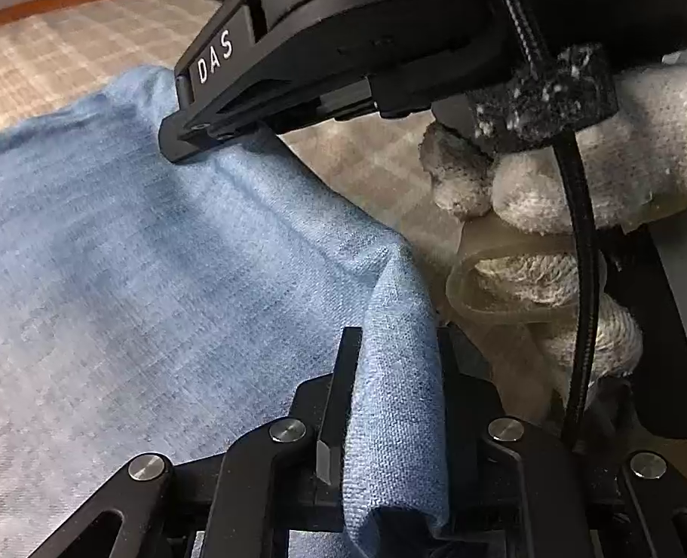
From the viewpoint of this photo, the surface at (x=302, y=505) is 65 millimetres away.
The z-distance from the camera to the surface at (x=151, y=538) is 54 millimetres.
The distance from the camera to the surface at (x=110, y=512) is 57 millimetres.
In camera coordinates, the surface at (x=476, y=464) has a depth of 72 millimetres.
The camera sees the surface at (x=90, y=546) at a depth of 53 millimetres.
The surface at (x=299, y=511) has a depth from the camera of 66 millimetres.
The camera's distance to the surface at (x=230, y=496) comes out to 61 millimetres.
